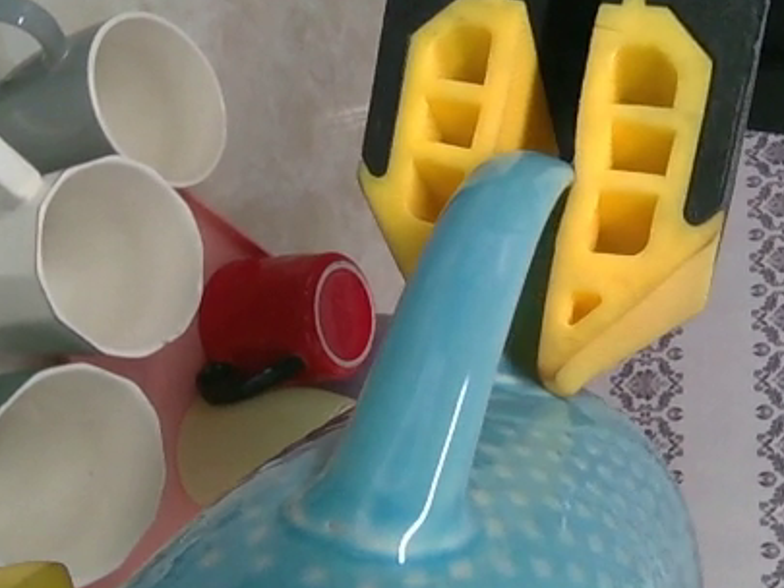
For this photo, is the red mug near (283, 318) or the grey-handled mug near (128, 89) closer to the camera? The grey-handled mug.
